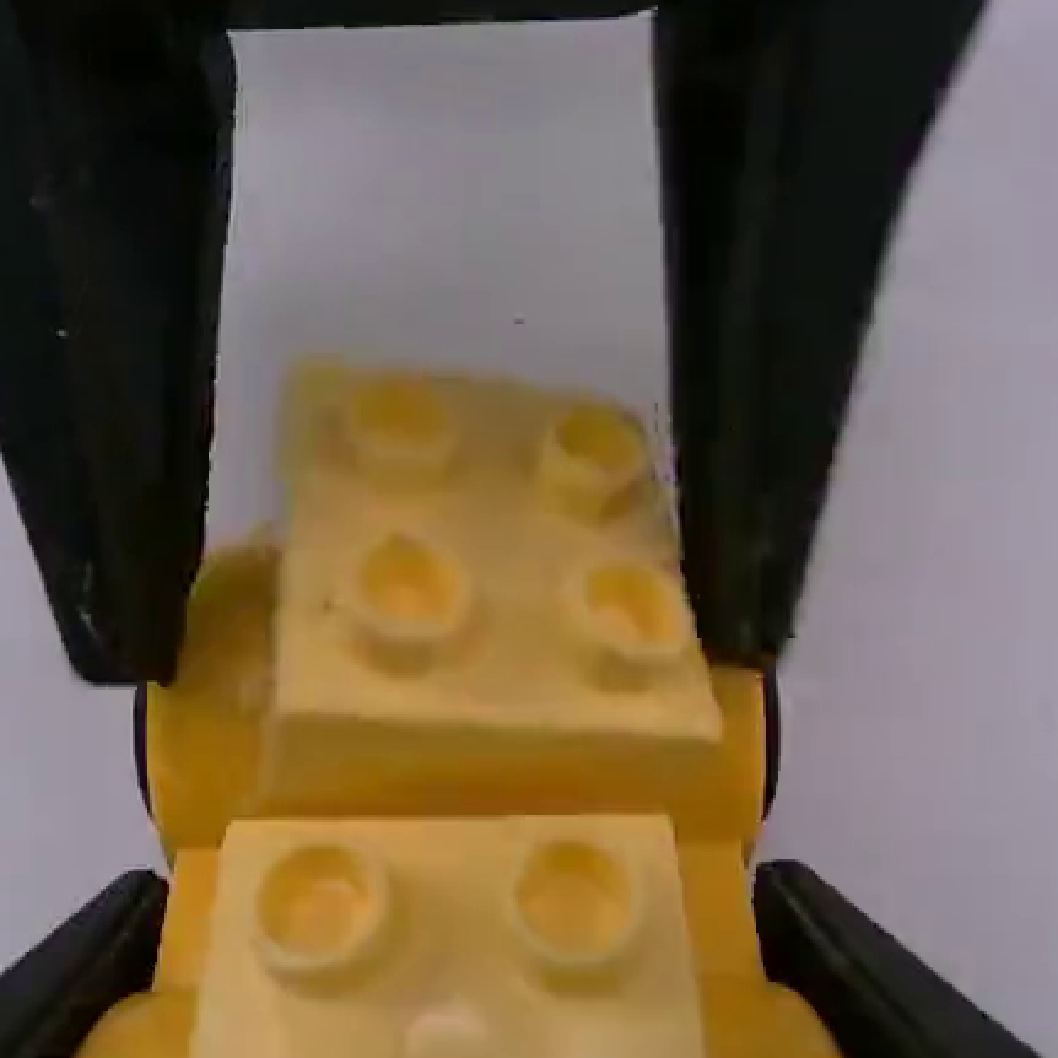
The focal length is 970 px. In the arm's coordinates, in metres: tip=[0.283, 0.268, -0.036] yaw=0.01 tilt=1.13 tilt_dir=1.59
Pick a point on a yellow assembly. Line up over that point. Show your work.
Yellow assembly: at (447, 1039)
Where the gripper would land: (471, 923)
Error right in the picture ≈ -0.001 m
Error up in the picture ≈ -0.017 m
Picture right, in the arm's axes = (cos(yaw), sin(yaw)) = (cos(0.01), sin(0.01)) = (1.000, 0.010)
Picture up, in the arm's axes = (-sin(yaw), cos(yaw)) = (-0.010, 1.000)
Move = error right * picture right + error up * picture up = -0.001 * (1.000, 0.010) + (-0.017) * (-0.010, 1.000) = (-0.001, -0.017) m
Target = tip + move = (0.283, 0.268) + (-0.001, -0.017) = (0.282, 0.251) m
Length of the move = sqrt((-0.001)^2 + (-0.017)^2) = 0.017 m
Lined up to begin with (within 0.02 m)? 0.017 < 0.02, so yes
